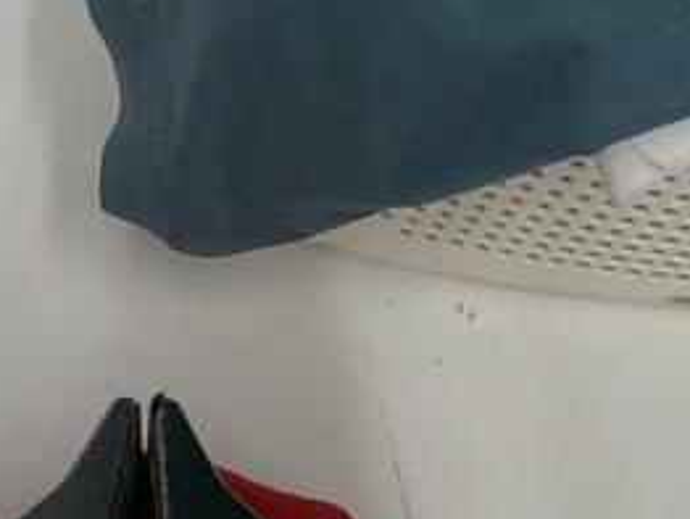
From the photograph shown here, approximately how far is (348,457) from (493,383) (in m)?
0.072

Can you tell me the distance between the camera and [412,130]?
0.290m

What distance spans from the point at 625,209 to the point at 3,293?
0.247 meters

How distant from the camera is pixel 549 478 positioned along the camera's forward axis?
43.2cm

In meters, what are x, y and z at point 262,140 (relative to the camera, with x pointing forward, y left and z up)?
(0.306, 0.025, 0.035)

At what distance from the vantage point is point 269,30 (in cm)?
28.8

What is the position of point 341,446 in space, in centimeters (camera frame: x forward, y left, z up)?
(42.0, 0.3, -7.6)

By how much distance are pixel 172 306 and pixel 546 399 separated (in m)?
0.161

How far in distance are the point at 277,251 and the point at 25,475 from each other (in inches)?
5.77

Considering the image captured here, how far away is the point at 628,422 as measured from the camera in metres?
0.451

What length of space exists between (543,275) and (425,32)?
0.198m

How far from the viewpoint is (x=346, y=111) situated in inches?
11.51

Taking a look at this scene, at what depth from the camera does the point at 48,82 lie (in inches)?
18.78

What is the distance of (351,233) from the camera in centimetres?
43.4

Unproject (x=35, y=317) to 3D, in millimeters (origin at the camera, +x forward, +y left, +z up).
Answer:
(421, 130, -24)

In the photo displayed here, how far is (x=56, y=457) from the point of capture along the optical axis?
0.395 metres

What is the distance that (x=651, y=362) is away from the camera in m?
0.467
